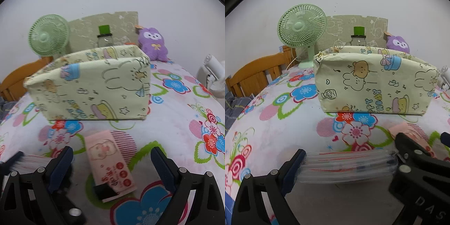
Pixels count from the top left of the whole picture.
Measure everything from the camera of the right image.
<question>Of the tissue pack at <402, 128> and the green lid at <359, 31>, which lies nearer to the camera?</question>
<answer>tissue pack</answer>
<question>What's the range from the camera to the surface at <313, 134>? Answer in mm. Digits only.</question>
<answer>152</answer>
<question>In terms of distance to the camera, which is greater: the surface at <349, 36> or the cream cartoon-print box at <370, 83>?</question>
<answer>surface at <349, 36></answer>
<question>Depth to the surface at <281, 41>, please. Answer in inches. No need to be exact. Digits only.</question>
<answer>14</answer>
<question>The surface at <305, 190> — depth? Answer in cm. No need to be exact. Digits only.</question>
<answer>9</answer>
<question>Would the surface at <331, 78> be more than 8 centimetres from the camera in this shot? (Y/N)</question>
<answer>Y</answer>
